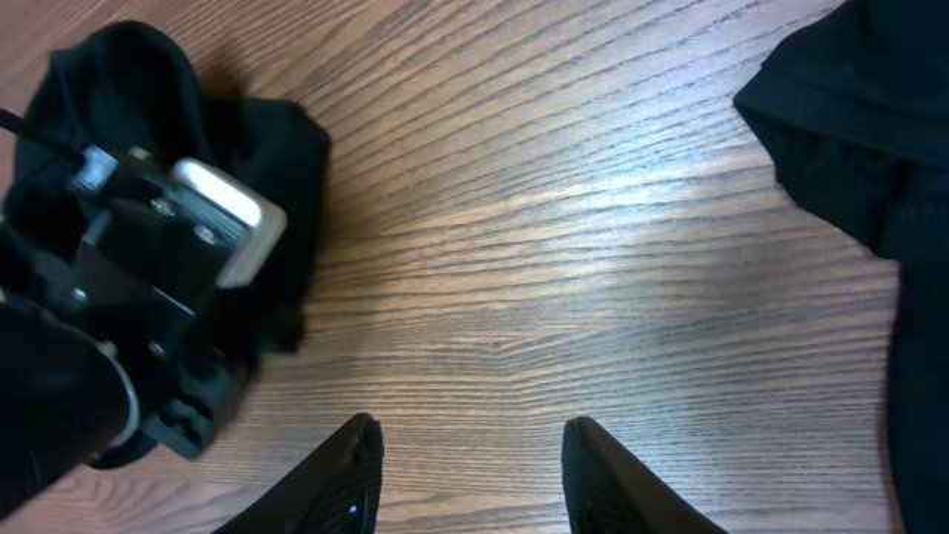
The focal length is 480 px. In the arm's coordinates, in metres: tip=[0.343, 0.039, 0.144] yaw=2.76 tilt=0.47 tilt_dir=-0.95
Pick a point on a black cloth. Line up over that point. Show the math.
Black cloth: pixel (845, 97)
Where the gripper would land: (596, 285)
Offset right in the image ≈ 0.086 m
Offset up in the image ≈ 0.080 m
Image right, in the arm's axes = (cos(yaw), sin(yaw)) = (cos(2.76), sin(2.76)) = (-0.928, 0.372)
Image up, in the arm's axes = (-sin(yaw), cos(yaw)) = (-0.372, -0.928)
Move = offset right * image right + offset up * image up = 0.086 * (-0.928, 0.372) + 0.080 * (-0.372, -0.928) = (-0.110, -0.042) m
New position = tip + move = (0.343, 0.039) + (-0.110, -0.042) = (0.233, -0.003) m
Distance to move = sqrt((-0.110)^2 + (-0.042)^2) = 0.118 m
Lined up already (within 0.02 m)? 0.118 >= 0.02, so no
